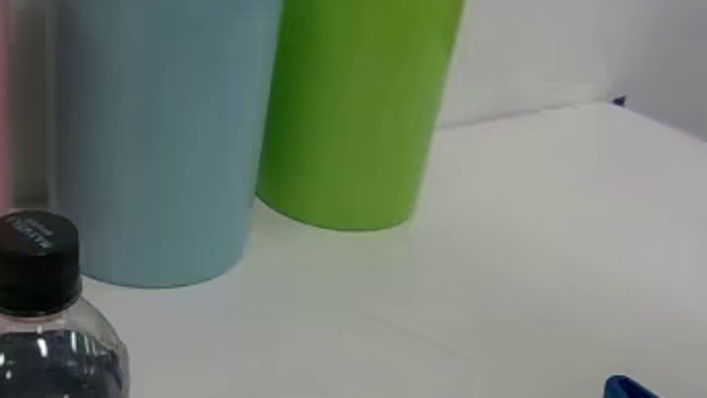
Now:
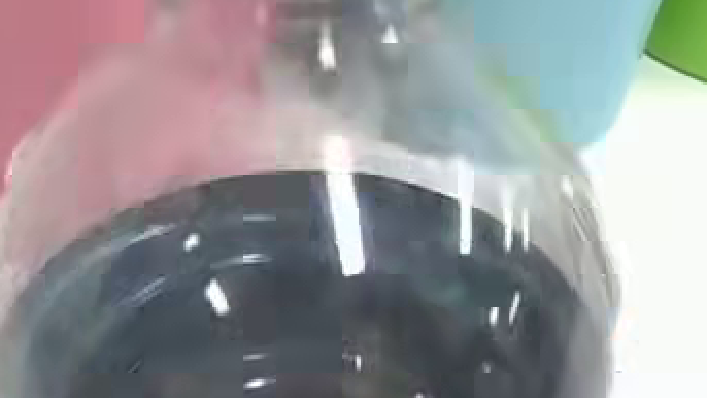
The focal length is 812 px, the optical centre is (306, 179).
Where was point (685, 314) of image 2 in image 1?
[265, 367]
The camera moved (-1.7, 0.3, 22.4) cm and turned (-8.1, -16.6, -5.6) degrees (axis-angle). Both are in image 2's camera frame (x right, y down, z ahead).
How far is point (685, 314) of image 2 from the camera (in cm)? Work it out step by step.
Same point in image 1: (265, 367)
Lens distortion: small
Corrected for the turn = (265, 367) rotated by (8.1, 16.6, 5.6) degrees = (489, 258)
Shift in x = 489 - 685 = -196 px
Pixels from centre = 489 - 306 = 183 px
Depth = (focal length · move right - pixels from centre · move ahead) / shift = (812 · (-1.7) - 183 · 22.4) / (-196) = (-1380.4 - 4099.2) / (-196) = -5479.6 / (-196) = 28.0 cm
